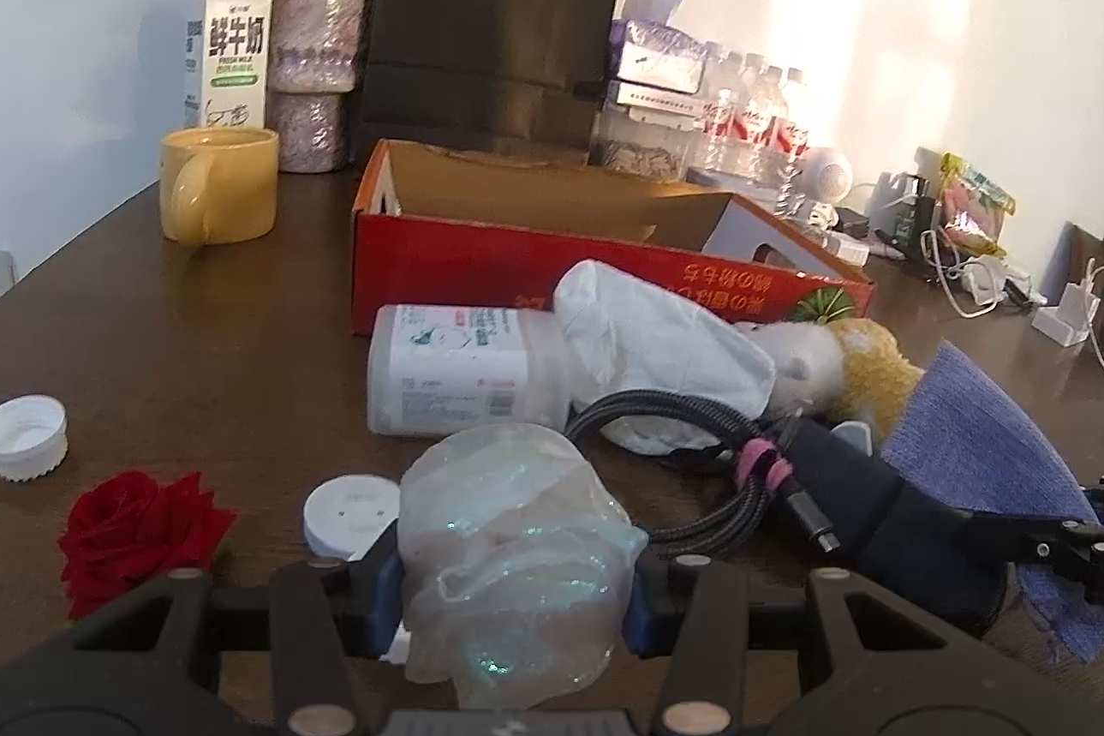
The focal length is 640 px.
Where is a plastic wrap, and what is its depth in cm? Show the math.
Pixel: (517, 549)
Edge pixels: (406, 573), (636, 557)
Apparent size = sqrt((636 - 406)^2 + (573 - 557)^2) = 231 px
Physical size ≈ 4.3 cm
Distance = focal length * physical size / apparent size = 640 * 4.3 / 231 = 11.9 cm
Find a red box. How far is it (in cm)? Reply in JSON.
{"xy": [446, 229], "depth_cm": 31.6}
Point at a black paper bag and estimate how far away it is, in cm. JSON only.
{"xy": [494, 4], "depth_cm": 59.6}
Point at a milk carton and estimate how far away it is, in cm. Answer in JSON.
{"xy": [227, 32], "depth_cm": 51.6}
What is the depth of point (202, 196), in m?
0.381
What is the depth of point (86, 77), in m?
0.647
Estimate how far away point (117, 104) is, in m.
0.673
